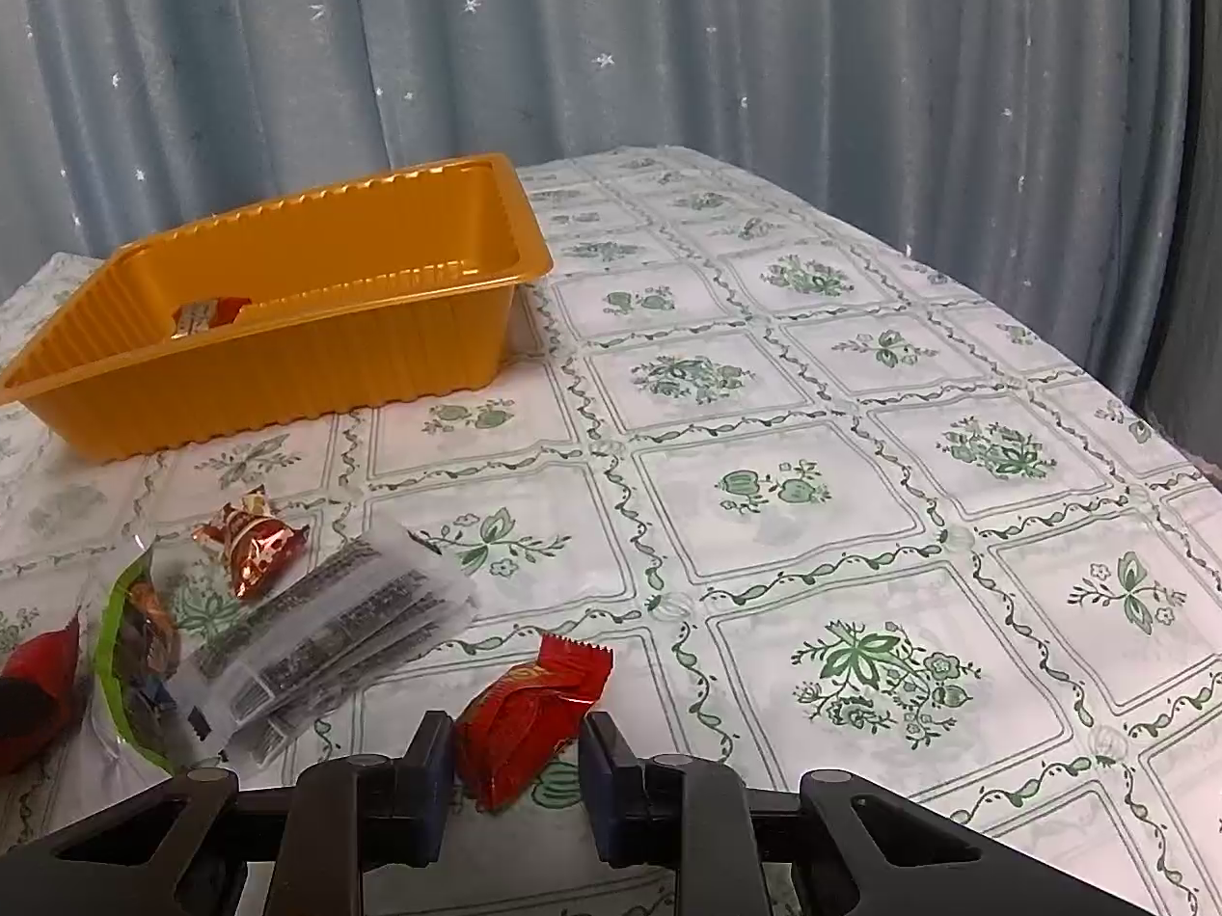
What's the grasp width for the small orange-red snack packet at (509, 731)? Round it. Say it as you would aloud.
Two centimetres.

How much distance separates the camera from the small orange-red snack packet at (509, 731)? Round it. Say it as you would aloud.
Fifteen centimetres.

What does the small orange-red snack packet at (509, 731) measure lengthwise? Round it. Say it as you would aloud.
Four centimetres.

